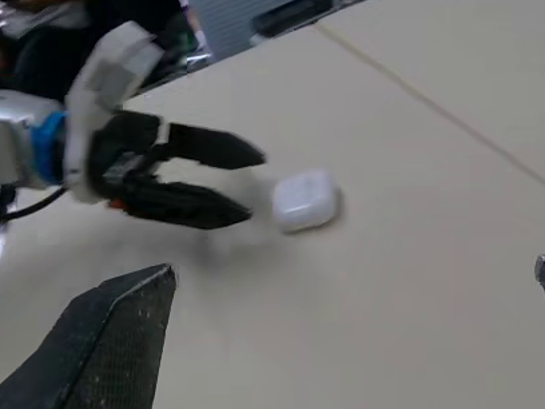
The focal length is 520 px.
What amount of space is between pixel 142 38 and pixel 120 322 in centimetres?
27.4

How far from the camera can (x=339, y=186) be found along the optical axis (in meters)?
0.386

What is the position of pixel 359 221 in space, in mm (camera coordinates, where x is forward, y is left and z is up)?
(347, -60, -11)

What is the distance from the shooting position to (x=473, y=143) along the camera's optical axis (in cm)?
37.4

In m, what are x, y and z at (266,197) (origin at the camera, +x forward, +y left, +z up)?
(0.405, 0.004, 0.006)

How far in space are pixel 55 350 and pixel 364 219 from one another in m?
0.294

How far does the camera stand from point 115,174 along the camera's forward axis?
1.083 feet

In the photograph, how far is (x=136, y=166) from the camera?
342 mm

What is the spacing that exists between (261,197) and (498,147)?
0.184 meters

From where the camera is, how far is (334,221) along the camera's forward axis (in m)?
0.355

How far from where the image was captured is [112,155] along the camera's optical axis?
341 mm

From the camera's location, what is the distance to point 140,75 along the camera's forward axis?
32.7 centimetres

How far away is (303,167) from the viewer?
1.387 ft

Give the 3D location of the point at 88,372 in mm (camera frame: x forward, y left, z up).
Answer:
(66, 23, -21)

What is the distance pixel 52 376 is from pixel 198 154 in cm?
33.1

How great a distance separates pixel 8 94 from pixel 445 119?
32.8 cm

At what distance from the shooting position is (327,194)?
0.355 m
